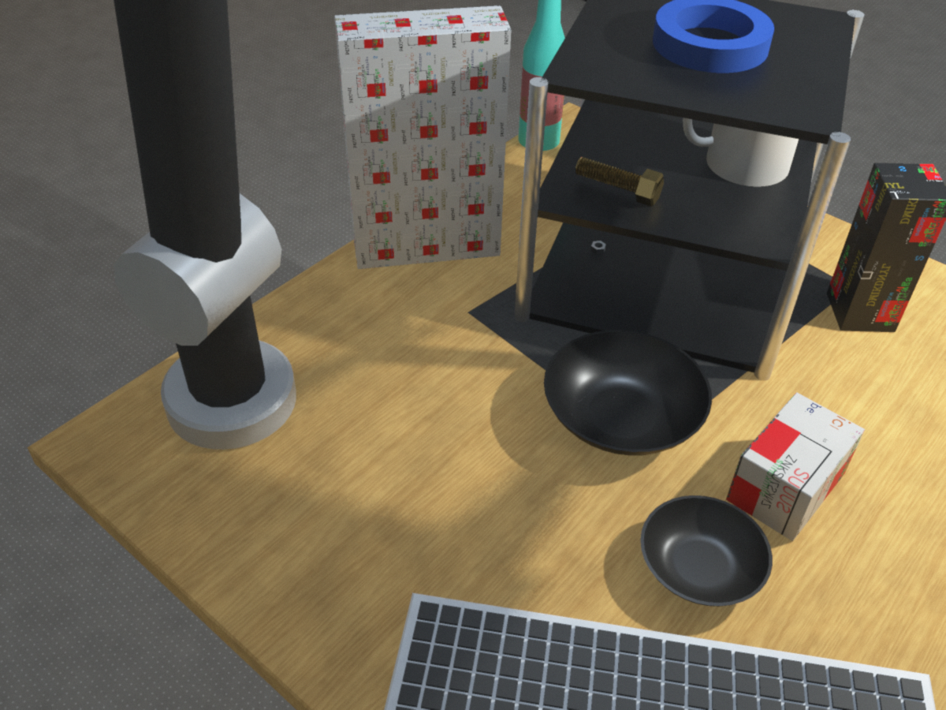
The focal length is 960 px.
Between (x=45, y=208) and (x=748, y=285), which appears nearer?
(x=748, y=285)

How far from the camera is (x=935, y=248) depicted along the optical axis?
2443 mm

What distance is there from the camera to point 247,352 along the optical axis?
92.4cm

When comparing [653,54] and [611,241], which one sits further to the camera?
[611,241]

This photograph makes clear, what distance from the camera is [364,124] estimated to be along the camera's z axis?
1.027 meters

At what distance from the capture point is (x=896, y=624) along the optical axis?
2.736 ft

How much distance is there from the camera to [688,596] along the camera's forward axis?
837mm

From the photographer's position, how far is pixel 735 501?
0.917m

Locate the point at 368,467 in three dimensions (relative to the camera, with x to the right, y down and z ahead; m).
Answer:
(-0.103, 0.111, 0.947)

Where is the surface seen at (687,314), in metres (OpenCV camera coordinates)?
(0.247, -0.047, 1.102)

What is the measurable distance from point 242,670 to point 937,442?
1.143 metres

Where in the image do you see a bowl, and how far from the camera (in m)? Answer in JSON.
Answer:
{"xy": [627, 392], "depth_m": 1.020}

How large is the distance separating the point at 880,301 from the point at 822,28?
30.3cm

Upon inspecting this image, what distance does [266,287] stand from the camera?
7.512 ft

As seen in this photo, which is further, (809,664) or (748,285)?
(748,285)

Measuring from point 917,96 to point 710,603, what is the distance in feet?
8.799

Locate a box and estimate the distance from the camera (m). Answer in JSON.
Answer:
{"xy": [888, 246], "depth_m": 1.014}

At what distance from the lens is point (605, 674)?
0.777 m

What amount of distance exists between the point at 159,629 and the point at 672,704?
1141 millimetres
